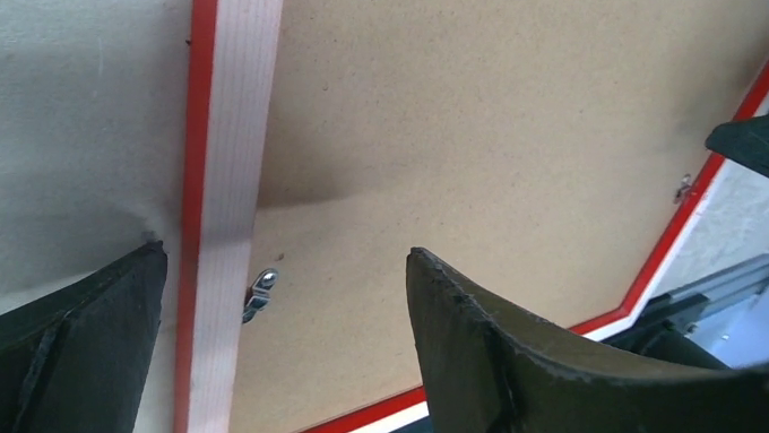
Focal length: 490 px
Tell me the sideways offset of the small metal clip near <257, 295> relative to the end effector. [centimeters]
Just about 1.3 cm to the left.
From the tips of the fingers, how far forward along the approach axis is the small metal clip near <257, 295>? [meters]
Approximately 0.006 m.
